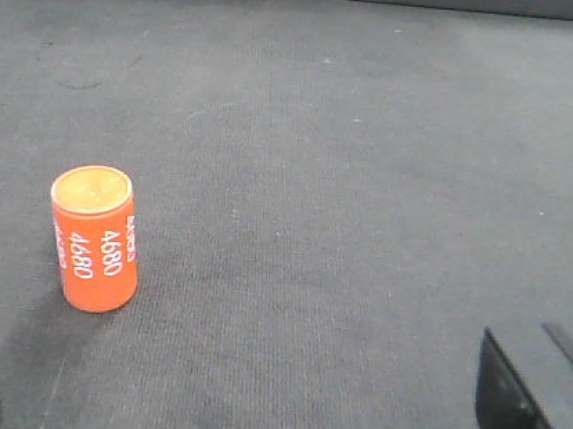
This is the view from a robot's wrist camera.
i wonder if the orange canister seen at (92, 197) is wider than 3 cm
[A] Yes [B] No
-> A
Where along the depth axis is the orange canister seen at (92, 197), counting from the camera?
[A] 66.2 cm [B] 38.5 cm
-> B
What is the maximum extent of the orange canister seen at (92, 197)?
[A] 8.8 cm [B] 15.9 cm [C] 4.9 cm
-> A
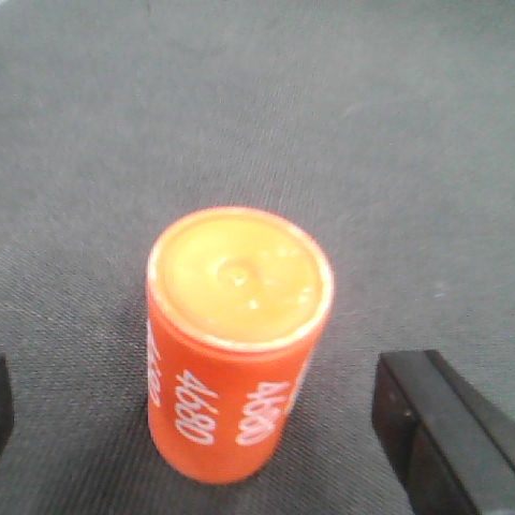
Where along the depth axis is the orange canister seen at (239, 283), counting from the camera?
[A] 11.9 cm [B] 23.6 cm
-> A
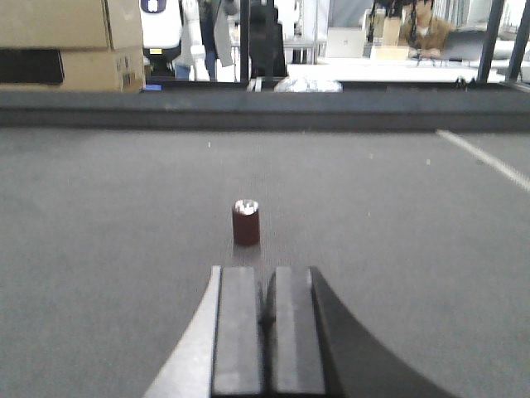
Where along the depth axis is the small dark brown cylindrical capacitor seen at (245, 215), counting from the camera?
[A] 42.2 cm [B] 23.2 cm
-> A
